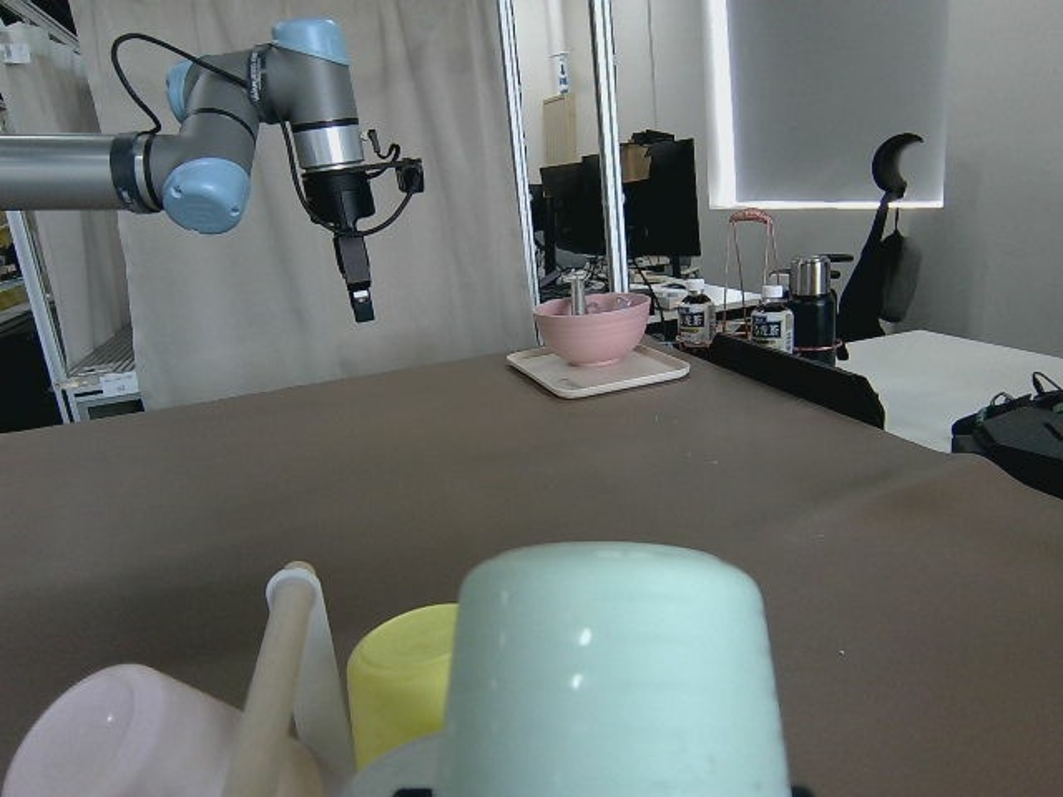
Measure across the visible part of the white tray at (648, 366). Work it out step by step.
Real span ≈ 25.3 cm
Opposite edges: (526, 373), (688, 368)
Span in pixels = √((688 − 526)² + (373 − 368)²) = 162 px
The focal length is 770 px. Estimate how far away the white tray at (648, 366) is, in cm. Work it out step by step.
Distance from the camera = focal length × real span / span in pixels = 770 × 25.3 / 162 = 120.3 cm
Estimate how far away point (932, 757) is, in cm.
40.0
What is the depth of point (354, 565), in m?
0.682
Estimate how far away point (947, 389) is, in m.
1.281
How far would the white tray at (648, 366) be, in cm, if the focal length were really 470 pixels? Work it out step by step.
Distance from the camera = focal length × real span / span in pixels = 470 × 25.3 / 162 = 73.4 cm
